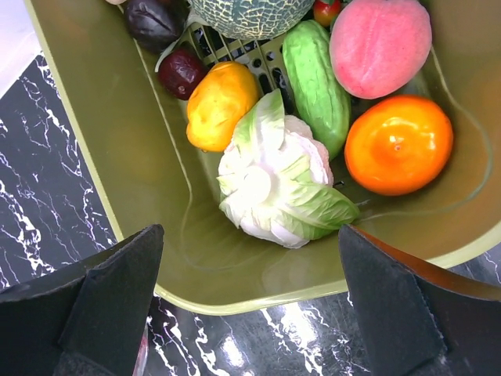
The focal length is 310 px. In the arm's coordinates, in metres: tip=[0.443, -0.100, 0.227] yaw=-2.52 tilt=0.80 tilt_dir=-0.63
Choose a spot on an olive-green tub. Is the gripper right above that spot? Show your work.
Olive-green tub: at (142, 157)
Where the gripper would land: (292, 200)
Error right in the image ~ -0.133 m
Error up in the image ~ 0.035 m
Image right, in the arm's axes = (cos(yaw), sin(yaw)) = (cos(-2.52), sin(-2.52)) = (-0.813, -0.582)
Image up, in the arm's axes = (-sin(yaw), cos(yaw)) = (0.582, -0.813)
Move = error right * image right + error up * image up = -0.133 * (-0.813, -0.582) + 0.035 * (0.582, -0.813) = (0.128, 0.049) m
Target = tip + move = (0.443, -0.100) + (0.128, 0.049) = (0.571, -0.051) m
Distance to move = sqrt(0.128**2 + 0.049**2) = 0.137 m
Lined up (within 0.02 m)? 0.137 >= 0.02, so no
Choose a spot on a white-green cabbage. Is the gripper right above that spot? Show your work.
White-green cabbage: at (274, 173)
Where the gripper would land: (292, 200)
Error right in the image ~ -0.014 m
Error up in the image ~ 0.021 m
Image right, in the arm's axes = (cos(yaw), sin(yaw)) = (cos(-2.52), sin(-2.52)) = (-0.813, -0.582)
Image up, in the arm's axes = (-sin(yaw), cos(yaw)) = (0.582, -0.813)
Move = error right * image right + error up * image up = -0.014 * (-0.813, -0.582) + 0.021 * (0.582, -0.813) = (0.024, -0.009) m
Target = tip + move = (0.443, -0.100) + (0.024, -0.009) = (0.467, -0.109) m
Distance to move = sqrt(0.024**2 + (-0.009)**2) = 0.026 m
Lined up (within 0.02 m)? 0.026 >= 0.02, so no
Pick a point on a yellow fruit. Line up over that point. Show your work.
Yellow fruit: at (219, 102)
Where the gripper would land: (292, 200)
Error right in the image ~ -0.071 m
Error up in the image ~ 0.086 m
Image right, in the arm's axes = (cos(yaw), sin(yaw)) = (cos(-2.52), sin(-2.52)) = (-0.813, -0.582)
Image up, in the arm's axes = (-sin(yaw), cos(yaw)) = (0.582, -0.813)
Move = error right * image right + error up * image up = -0.071 * (-0.813, -0.582) + 0.086 * (0.582, -0.813) = (0.108, -0.029) m
Target = tip + move = (0.443, -0.100) + (0.108, -0.029) = (0.551, -0.129) m
Distance to move = sqrt(0.108**2 + (-0.029)**2) = 0.112 m
Lined up before moving (within 0.02 m)? 0.112 >= 0.02, so no
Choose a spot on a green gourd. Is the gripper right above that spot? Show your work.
Green gourd: at (314, 74)
Where the gripper would land: (292, 200)
Error right in the image ~ 0.013 m
Error up in the image ~ 0.106 m
Image right, in the arm's axes = (cos(yaw), sin(yaw)) = (cos(-2.52), sin(-2.52)) = (-0.813, -0.582)
Image up, in the arm's axes = (-sin(yaw), cos(yaw)) = (0.582, -0.813)
Move = error right * image right + error up * image up = 0.013 * (-0.813, -0.582) + 0.106 * (0.582, -0.813) = (0.051, -0.094) m
Target = tip + move = (0.443, -0.100) + (0.051, -0.094) = (0.494, -0.194) m
Distance to move = sqrt(0.051**2 + (-0.094)**2) = 0.107 m
Lined up (within 0.02 m)? 0.107 >= 0.02, so no
